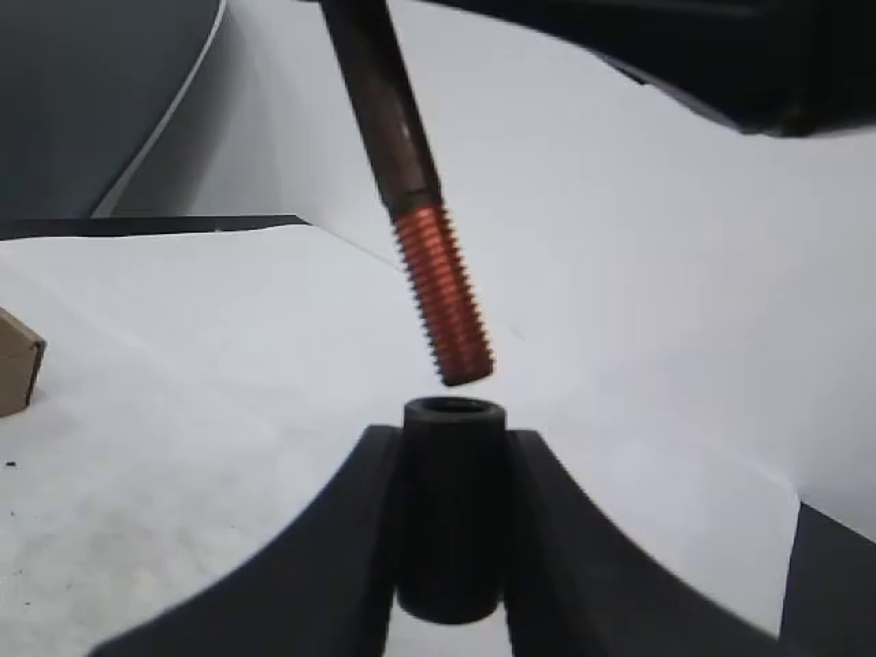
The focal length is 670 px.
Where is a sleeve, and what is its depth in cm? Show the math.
Pixel: (452, 512)
Opposite edges: (453, 397), (453, 624)
Size in the image = 624 - 397 = 227 px
Real size: about 3.7 cm
Depth = focal length * real size / size in the image = 670 * 3.7 / 227 = 10.9 cm
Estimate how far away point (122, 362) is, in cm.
42.5
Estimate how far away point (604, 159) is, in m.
0.65
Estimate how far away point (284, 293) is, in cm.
60.2
